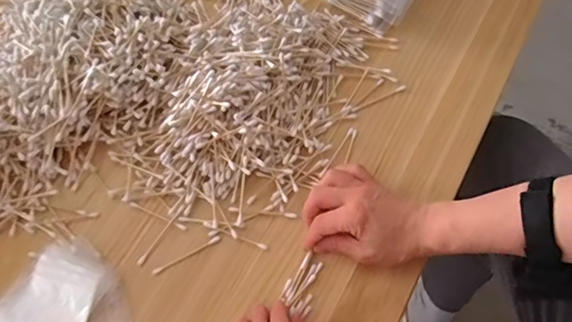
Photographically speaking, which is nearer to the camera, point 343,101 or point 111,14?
point 343,101

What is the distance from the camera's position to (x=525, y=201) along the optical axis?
365mm

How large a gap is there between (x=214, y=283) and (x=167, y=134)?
16.4 centimetres

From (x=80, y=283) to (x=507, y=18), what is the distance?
52.8 centimetres

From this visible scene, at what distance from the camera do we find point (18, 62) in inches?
21.43

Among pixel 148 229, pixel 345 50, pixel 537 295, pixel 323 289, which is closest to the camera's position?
pixel 537 295

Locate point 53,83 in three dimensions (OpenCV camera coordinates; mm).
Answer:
(-237, -80, 524)

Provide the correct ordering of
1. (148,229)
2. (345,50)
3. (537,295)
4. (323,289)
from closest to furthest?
(537,295) < (323,289) < (148,229) < (345,50)

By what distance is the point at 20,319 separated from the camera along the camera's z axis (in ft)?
1.53

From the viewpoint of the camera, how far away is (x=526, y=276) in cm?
38.1

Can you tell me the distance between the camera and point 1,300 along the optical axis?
485 millimetres

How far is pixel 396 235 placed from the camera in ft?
1.34

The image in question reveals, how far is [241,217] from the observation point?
48.9 cm

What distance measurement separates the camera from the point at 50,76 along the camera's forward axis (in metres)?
0.52

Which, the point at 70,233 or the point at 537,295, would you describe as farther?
the point at 70,233

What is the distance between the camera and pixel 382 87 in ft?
1.76

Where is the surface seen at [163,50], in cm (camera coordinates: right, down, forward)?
(-13.7, -12.5, 55.9)

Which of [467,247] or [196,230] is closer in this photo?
[467,247]

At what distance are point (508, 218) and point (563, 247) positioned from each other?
45 millimetres

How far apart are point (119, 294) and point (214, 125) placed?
0.592ft

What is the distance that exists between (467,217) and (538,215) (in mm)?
56

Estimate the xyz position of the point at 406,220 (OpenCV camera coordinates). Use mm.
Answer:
(106, 52, 417)
